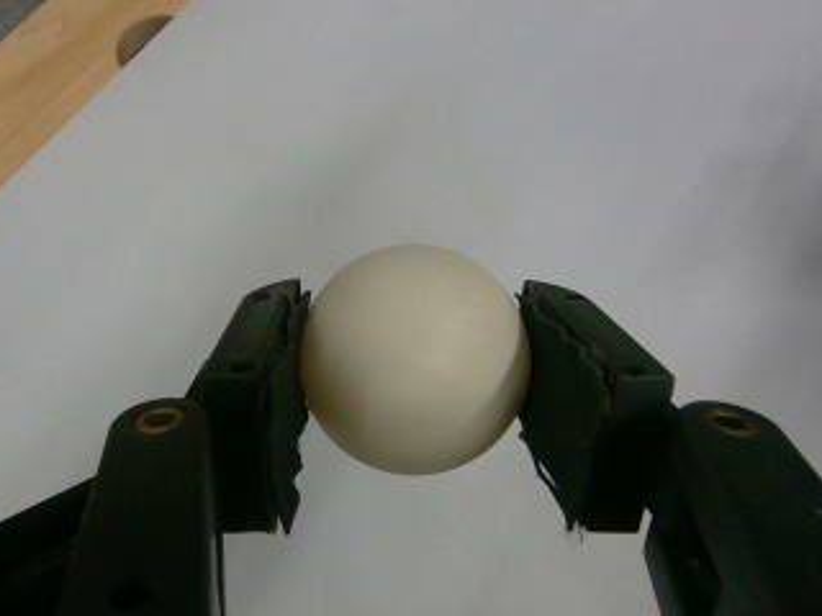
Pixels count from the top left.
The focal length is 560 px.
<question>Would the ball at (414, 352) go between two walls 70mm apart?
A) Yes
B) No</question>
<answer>A</answer>
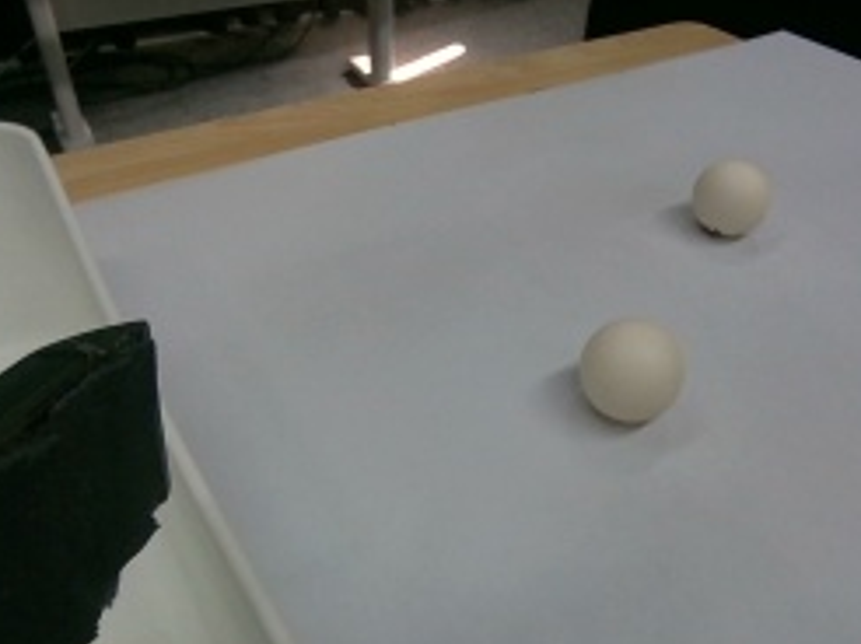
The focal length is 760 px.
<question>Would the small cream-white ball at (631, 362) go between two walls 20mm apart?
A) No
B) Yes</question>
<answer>A</answer>
